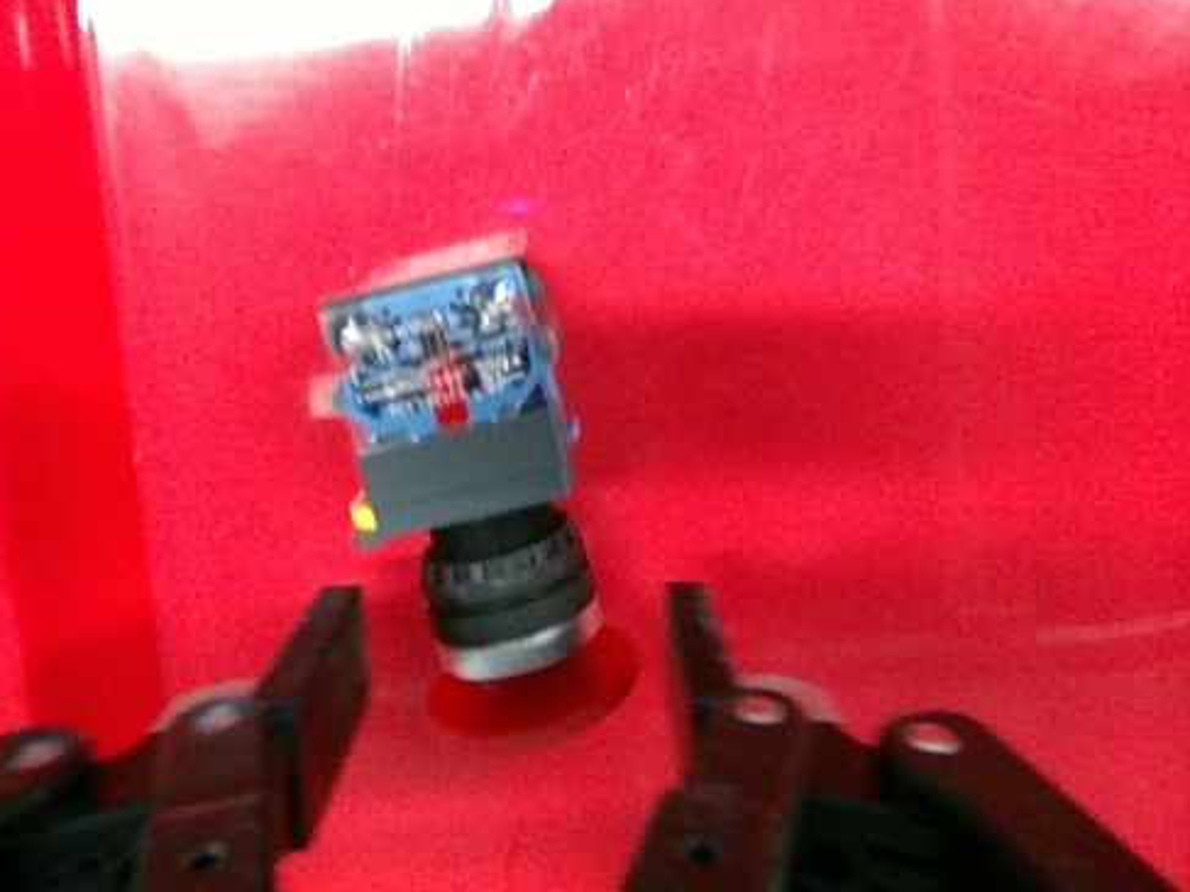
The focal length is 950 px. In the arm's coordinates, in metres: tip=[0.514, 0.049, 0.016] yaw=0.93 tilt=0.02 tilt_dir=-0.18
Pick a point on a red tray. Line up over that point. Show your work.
Red tray: pixel (890, 67)
Going straight down, the gripper lands at: (515, 674)
Offset right in the image ≈ 0.070 m
Offset up in the image ≈ 0.105 m
Image right, in the arm's axes = (cos(yaw), sin(yaw)) = (cos(0.93), sin(0.93)) = (0.598, 0.802)
Image up, in the arm's axes = (-sin(yaw), cos(yaw)) = (-0.802, 0.598)
Move = offset right × image right + offset up × image up = 0.070 × (0.598, 0.802) + 0.105 × (-0.802, 0.598) = (-0.042, 0.119) m
Target = tip + move = (0.514, 0.049) + (-0.042, 0.119) = (0.472, 0.168) m
Length of the move = √((-0.042)² + 0.119²) = 0.126 m
Lined up already (within 0.02 m)? 0.126 ≥ 0.02, so no
